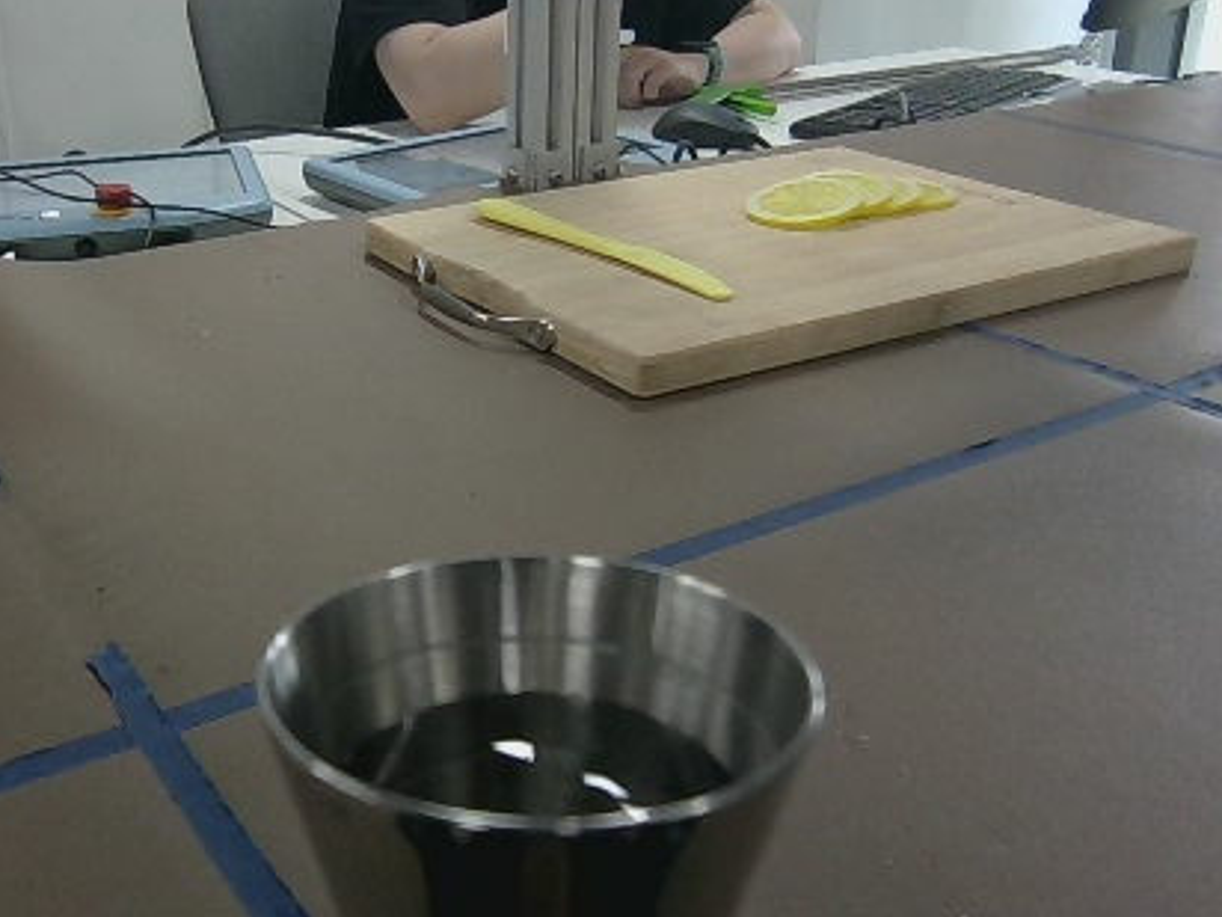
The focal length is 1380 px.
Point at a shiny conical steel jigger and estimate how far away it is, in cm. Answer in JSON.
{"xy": [541, 752], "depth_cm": 22.8}
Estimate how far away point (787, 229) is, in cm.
67.4
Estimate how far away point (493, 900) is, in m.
0.175
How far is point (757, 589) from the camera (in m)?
0.398
